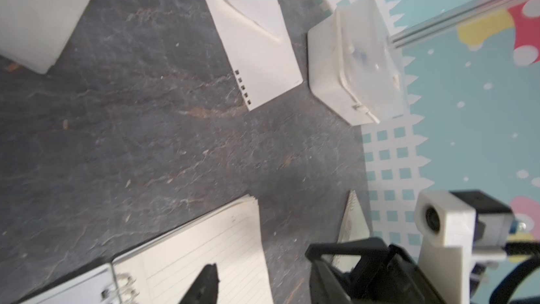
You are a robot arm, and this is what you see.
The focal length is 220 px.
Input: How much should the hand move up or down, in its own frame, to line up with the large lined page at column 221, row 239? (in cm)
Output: down: 9.1 cm
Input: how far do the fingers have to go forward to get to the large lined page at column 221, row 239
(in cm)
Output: 10.5 cm
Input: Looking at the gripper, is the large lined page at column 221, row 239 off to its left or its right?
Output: left
